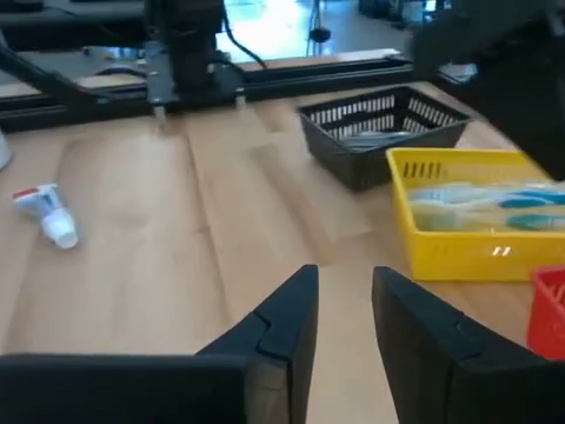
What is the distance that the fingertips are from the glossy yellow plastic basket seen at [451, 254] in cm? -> I estimate 17.6 cm.
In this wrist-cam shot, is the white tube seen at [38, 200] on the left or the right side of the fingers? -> It's left for the white tube seen at [38, 200].
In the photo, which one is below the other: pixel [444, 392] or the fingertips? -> In the photo, pixel [444, 392] is below the fingertips.
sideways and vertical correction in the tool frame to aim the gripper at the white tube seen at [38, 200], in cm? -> In the tool frame, pointing the fingers straight at the white tube seen at [38, 200] calls for a shift of 25.0 cm left and 4.7 cm down.
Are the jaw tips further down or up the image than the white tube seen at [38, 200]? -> The jaw tips are further down in the image.
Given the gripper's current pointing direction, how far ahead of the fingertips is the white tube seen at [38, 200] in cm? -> 21.3 cm along the approach axis.
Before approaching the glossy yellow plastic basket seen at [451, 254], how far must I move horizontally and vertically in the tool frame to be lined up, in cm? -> Move the gripper 8.3 cm right and 6.3 cm down.
